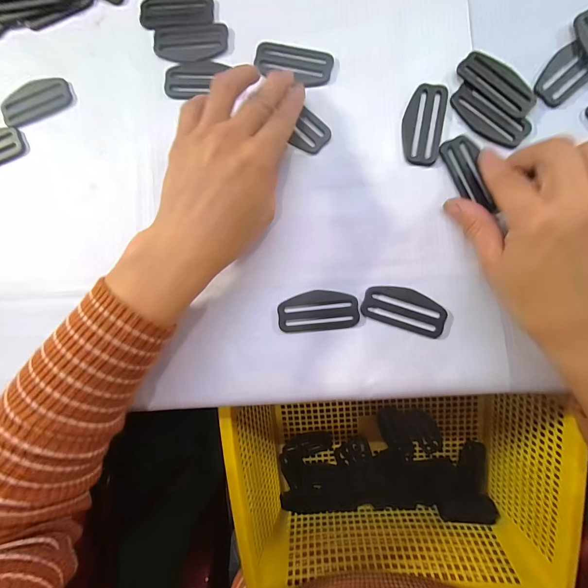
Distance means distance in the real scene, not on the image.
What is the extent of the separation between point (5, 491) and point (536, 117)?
1.311ft

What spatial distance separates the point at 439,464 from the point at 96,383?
15.14 inches

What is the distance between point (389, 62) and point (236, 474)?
0.365 metres

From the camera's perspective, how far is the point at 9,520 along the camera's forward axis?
0.166 m

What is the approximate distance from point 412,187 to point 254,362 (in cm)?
17.5

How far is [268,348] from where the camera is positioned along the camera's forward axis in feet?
0.778

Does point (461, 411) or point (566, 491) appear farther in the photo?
point (461, 411)

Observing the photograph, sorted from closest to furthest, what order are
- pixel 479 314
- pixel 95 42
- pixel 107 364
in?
pixel 107 364 < pixel 479 314 < pixel 95 42

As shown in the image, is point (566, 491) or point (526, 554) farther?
point (526, 554)

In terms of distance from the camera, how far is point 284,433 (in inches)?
15.18

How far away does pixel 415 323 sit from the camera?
0.751ft

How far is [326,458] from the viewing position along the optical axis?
389mm

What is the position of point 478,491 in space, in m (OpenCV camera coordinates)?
(0.219, 0.234, 0.373)

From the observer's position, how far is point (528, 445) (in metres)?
0.311

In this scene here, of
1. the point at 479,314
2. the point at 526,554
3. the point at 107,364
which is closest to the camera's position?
the point at 107,364

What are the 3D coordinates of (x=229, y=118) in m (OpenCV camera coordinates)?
(-0.039, -0.105, 0.190)

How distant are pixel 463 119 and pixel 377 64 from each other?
7.7 cm

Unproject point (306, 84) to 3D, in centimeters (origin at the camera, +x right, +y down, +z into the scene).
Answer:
(1.0, -15.9, 23.9)

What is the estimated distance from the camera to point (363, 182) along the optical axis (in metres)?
0.235

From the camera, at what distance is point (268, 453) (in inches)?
14.33

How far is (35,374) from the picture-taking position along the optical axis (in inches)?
6.87

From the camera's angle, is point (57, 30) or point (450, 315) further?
point (57, 30)

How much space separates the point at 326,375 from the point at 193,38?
0.924 feet
